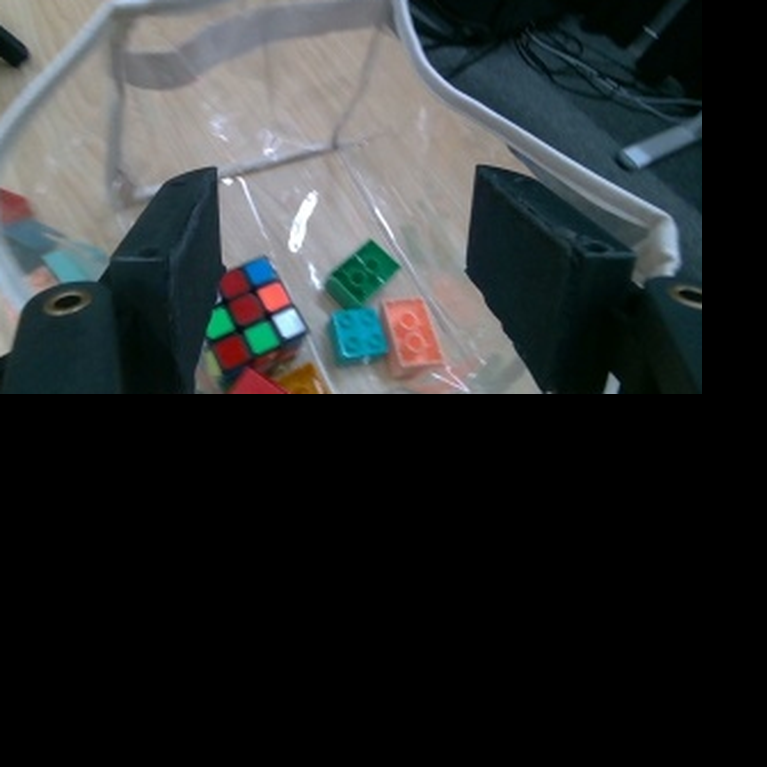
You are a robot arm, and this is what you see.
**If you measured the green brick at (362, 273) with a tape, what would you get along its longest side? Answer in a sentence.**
It measures roughly 5.3 centimetres.

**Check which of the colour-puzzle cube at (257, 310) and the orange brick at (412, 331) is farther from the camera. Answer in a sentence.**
I'd go with the orange brick.

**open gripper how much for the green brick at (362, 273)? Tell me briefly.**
Something like 3.1 centimetres.

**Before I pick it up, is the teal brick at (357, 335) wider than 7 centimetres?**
No

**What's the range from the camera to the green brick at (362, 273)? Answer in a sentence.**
It's roughly 35.8 centimetres from the lens.

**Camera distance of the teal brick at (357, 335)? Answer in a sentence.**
The teal brick at (357, 335) sits about 32.9 centimetres away.

